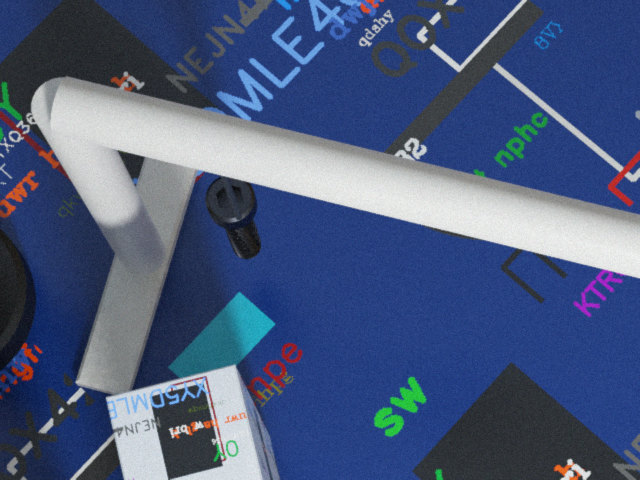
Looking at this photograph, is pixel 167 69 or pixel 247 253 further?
pixel 167 69

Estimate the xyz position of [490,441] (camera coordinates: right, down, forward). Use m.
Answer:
(0.093, 0.110, 1.101)

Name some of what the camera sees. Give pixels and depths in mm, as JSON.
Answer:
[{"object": "bolt", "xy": [226, 217], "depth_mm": 995}]

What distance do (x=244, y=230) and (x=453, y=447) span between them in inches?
6.95

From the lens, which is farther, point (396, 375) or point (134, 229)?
point (396, 375)

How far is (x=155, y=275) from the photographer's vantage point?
1.126m

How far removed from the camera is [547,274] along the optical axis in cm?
112.5

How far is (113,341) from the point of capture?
1117 millimetres

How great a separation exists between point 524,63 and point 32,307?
0.312 metres

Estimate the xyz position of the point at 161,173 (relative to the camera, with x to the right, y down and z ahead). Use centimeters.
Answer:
(-9.0, -3.8, 114.2)

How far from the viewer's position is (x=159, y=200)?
44.78 inches

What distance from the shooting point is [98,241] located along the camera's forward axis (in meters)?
1.146

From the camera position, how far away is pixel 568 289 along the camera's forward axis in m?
1.122

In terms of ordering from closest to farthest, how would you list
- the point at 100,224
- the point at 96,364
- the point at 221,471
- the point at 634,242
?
1. the point at 634,242
2. the point at 221,471
3. the point at 100,224
4. the point at 96,364

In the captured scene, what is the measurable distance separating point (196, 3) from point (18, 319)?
21.8 centimetres

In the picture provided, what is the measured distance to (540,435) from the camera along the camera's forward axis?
1.101 m

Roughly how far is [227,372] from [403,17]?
32.5 centimetres

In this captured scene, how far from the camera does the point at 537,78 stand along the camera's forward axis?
115.6 cm
